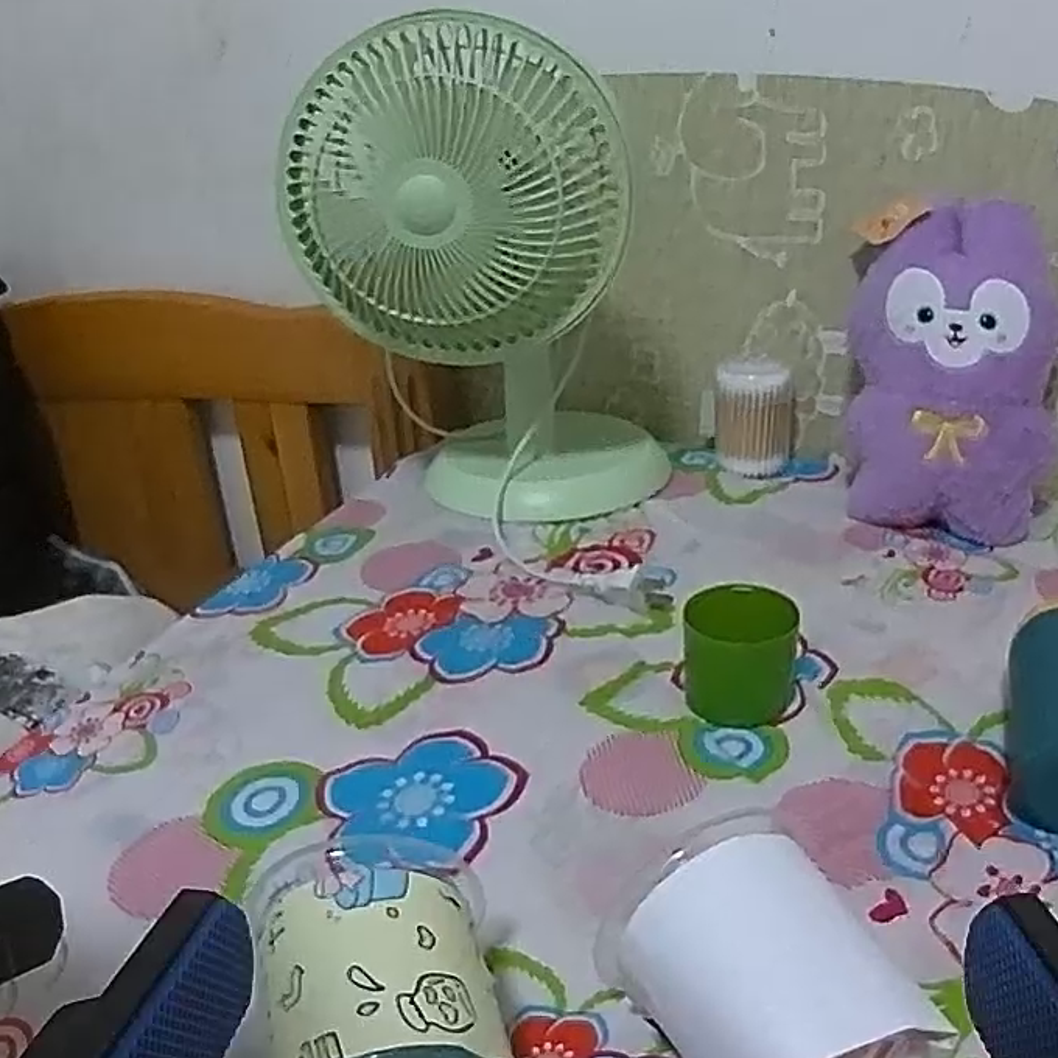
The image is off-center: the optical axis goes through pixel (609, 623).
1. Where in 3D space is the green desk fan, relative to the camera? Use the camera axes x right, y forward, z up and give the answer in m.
[-0.083, 0.471, 0.253]
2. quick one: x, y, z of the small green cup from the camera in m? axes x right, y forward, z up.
[0.061, 0.439, 0.005]
